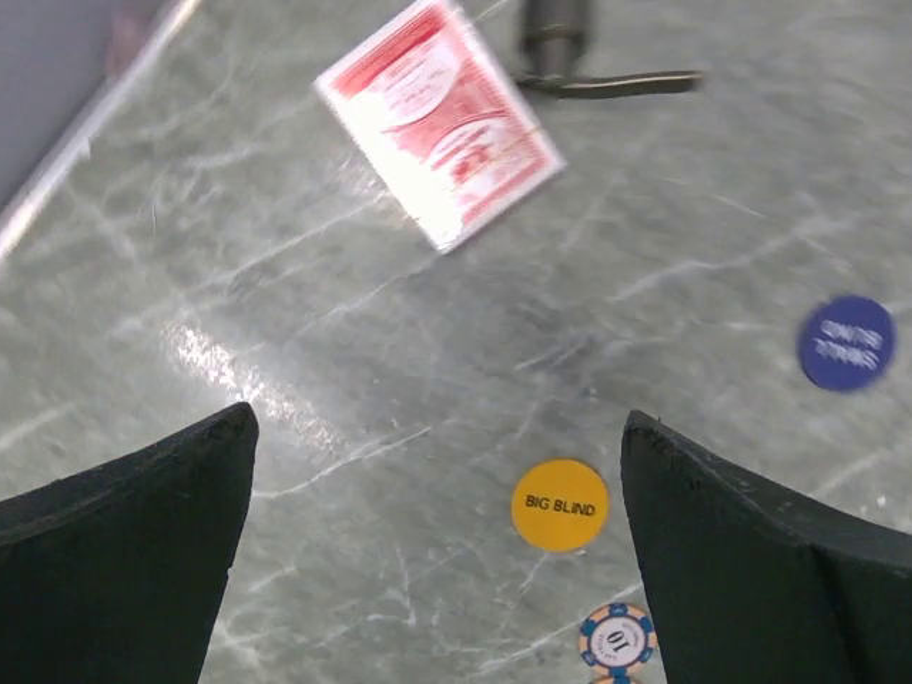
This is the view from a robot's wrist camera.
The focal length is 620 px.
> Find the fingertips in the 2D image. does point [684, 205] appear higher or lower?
higher
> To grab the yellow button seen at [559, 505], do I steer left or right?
right
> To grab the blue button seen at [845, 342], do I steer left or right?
right
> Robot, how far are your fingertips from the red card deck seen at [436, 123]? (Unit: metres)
roughly 0.156 m
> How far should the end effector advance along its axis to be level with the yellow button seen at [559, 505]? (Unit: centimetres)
roughly 5.0 cm
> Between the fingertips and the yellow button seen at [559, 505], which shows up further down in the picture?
the yellow button seen at [559, 505]
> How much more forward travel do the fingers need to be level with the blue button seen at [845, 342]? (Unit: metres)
roughly 0.110 m
